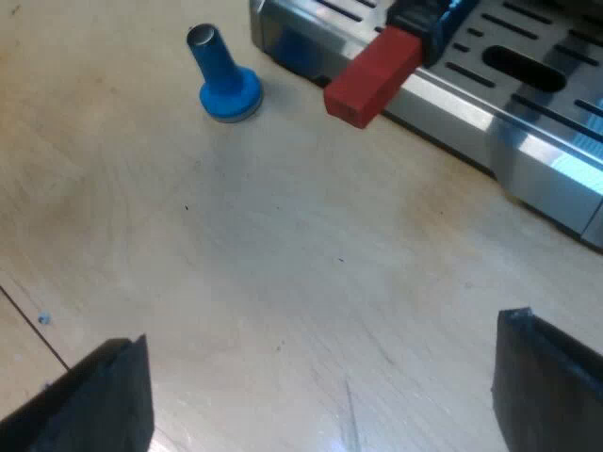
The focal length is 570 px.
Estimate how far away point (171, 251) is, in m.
0.42
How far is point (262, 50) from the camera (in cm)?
47.5
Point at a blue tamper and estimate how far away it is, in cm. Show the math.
Position in the image: (231, 89)
Endpoints: (187, 41), (250, 114)
Apparent size = √((250 - 187)² + (114 - 41)²) = 96 px
Real size ≈ 7.3 cm
Distance = focal length × real size / apparent size = 570 × 7.3 / 96 = 43.3 cm
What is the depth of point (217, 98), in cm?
46.0
